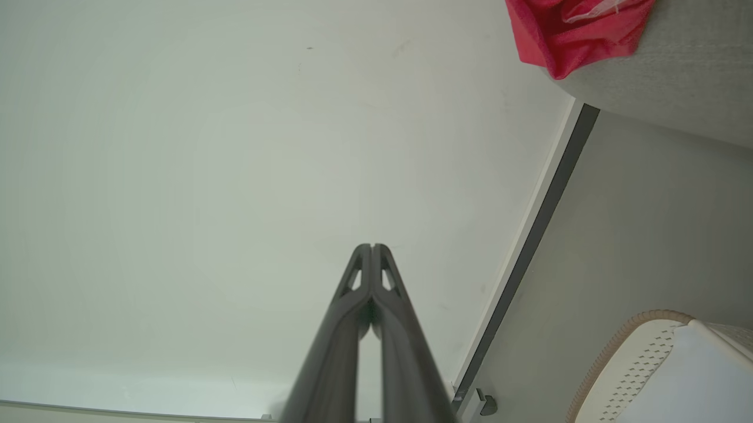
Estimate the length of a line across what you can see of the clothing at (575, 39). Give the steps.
Actual span ~ 8.9 cm
Edge pixels: (515, 39), (639, 39)
Span in the image = 639 - 515 = 124 px
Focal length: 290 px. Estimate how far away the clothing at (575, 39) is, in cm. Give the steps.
Distance = focal length * actual span / span in the image = 290 * 8.9 / 124 = 20.8 cm
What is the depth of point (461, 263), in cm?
77.3
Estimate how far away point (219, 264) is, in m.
0.731
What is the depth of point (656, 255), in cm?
46.0
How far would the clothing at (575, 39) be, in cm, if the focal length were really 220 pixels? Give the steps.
Distance = focal length * actual span / span in the image = 220 * 8.9 / 124 = 15.8 cm
